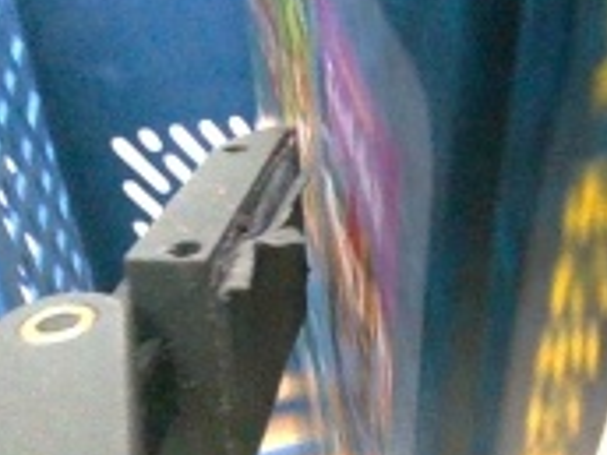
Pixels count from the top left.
Which is closest to the camera between point (245,65) and point (213,227)? Reply in plain English.

Going with point (213,227).

please estimate depth for point (213,372)
Reply in plain English.

8 cm, roughly.

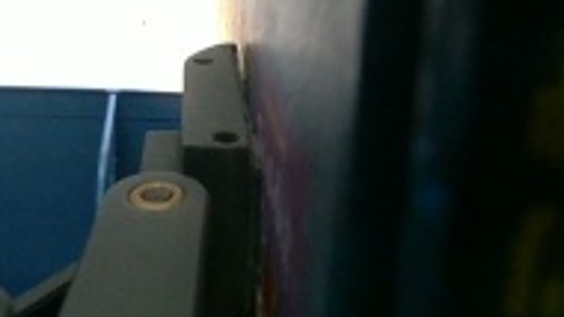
Which is closest to the camera between point (120,146) and point (164,34)? Reply in plain English.

Going with point (120,146).

please estimate depth for point (72,4)
Reply in plain English.

150 cm, roughly.

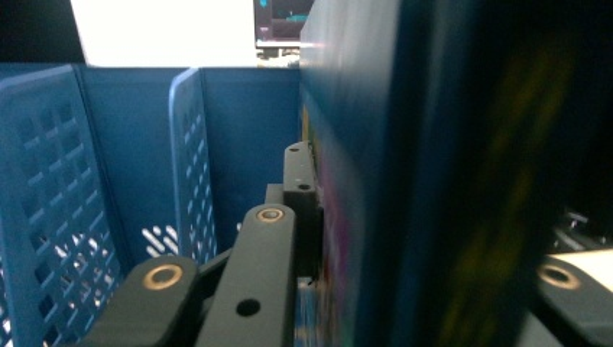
Which is closest to the camera between point (103,230) and point (10,135)? Reply in plain English.

Going with point (10,135).

please estimate depth for point (123,168)
Reply in plain English.

25 cm, roughly.

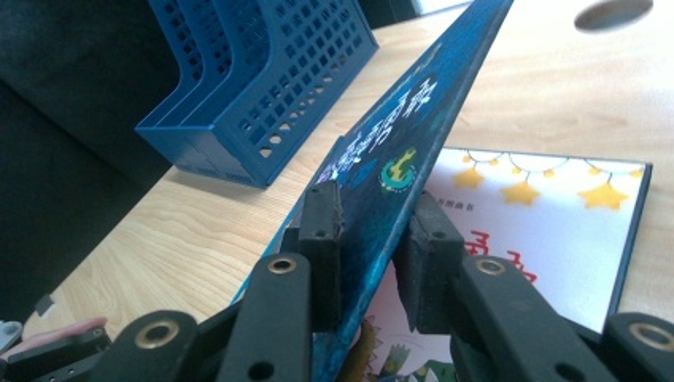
Which is closest to the camera between the white page at pixel (549,215) and point (221,279)? Reply in plain English.

Going with the white page at pixel (549,215).

please estimate depth for point (337,42)
Reply in plain English.

43 cm, roughly.

